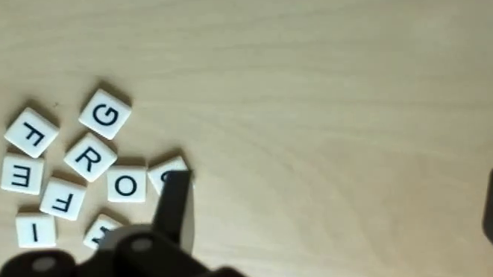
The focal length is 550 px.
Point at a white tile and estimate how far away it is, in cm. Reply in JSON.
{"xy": [105, 114], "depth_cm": 25.9}
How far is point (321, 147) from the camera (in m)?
0.28
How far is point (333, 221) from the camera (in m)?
0.29
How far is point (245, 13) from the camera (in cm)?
25.2
